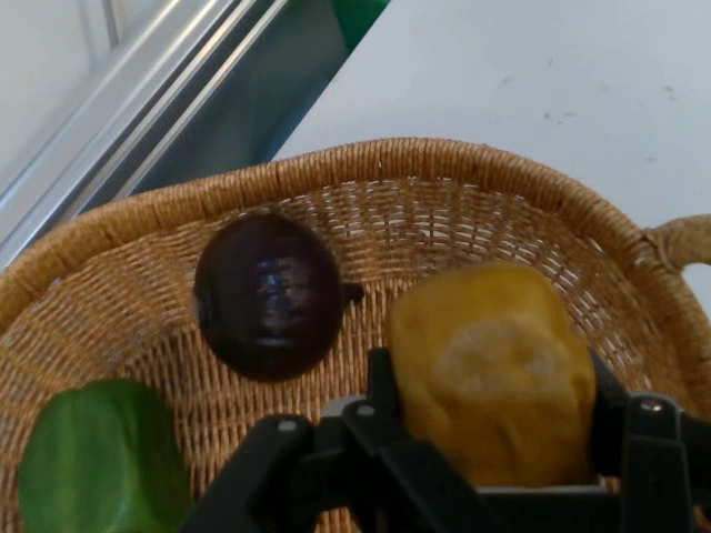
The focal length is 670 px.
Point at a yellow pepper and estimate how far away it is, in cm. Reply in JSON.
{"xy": [494, 371], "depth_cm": 15.1}
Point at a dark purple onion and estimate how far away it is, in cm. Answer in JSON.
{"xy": [270, 295], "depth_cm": 29.7}
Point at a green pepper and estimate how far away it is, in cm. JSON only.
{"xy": [100, 461], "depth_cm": 29.1}
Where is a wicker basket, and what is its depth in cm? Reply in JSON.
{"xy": [444, 166], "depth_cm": 32.5}
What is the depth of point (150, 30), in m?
0.520
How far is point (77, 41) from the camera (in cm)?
49.8
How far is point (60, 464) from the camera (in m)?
0.294
